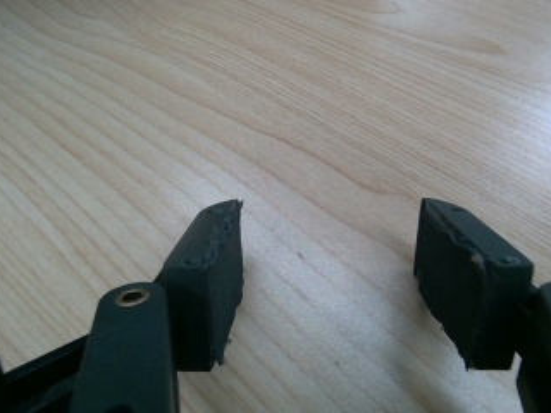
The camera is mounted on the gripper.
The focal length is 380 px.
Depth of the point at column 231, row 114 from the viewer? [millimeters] approx. 144 mm
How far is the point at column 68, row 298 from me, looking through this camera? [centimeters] approx. 11.0 cm
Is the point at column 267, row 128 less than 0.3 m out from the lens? yes
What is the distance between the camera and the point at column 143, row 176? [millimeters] approx. 131 mm
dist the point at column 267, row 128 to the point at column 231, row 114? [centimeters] approx. 1.6 cm
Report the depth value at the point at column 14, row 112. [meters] approx. 0.151 m
